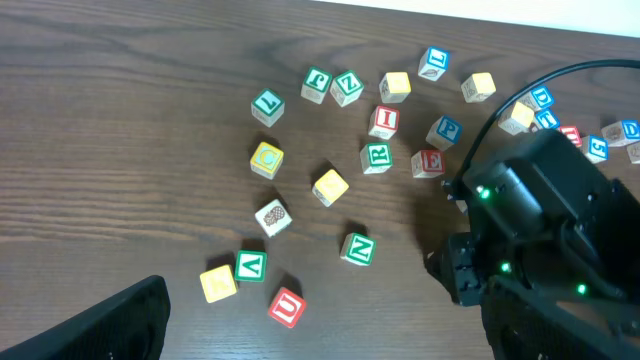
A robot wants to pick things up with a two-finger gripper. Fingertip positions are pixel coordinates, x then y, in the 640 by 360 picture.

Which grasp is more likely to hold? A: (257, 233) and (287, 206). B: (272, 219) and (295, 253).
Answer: A

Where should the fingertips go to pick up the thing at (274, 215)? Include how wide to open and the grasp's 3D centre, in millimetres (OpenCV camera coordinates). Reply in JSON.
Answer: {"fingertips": [[254, 234], [291, 208]], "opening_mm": 52, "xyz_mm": [-58, 47, 380]}

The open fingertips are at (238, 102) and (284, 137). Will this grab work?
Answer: Yes

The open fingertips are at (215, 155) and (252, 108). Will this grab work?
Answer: No

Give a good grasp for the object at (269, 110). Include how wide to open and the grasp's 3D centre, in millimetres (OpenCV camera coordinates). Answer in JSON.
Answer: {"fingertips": [[255, 135], [281, 89]], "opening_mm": 73, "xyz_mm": [-69, -87, 415]}

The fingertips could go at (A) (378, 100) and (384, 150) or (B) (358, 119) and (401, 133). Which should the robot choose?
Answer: B

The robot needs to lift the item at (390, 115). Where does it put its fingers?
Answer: [[361, 121], [398, 130]]

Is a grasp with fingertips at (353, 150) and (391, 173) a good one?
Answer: Yes

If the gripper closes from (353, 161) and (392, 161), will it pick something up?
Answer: Yes

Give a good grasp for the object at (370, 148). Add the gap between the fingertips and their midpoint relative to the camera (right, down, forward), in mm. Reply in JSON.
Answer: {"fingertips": [[352, 163], [393, 158]], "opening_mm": 57, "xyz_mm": [66, -25, 420]}

